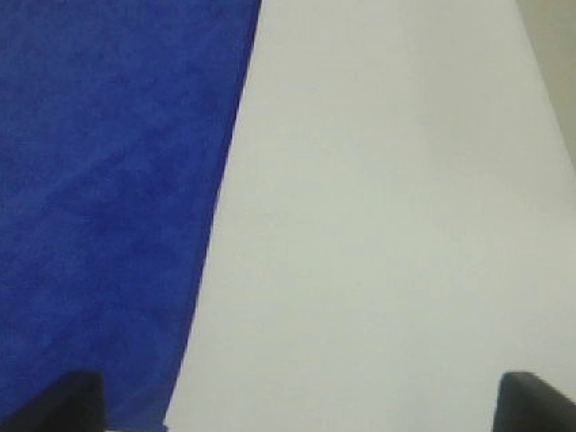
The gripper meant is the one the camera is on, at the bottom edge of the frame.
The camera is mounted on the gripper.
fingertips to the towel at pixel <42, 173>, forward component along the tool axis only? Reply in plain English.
The along-axis distance from the fingertips to the towel at pixel <42, 173> works out to 31.2 cm.

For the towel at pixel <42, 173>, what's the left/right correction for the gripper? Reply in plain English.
Relative to the jaws, the side-to-side position of the towel at pixel <42, 173> is 15.2 cm left.

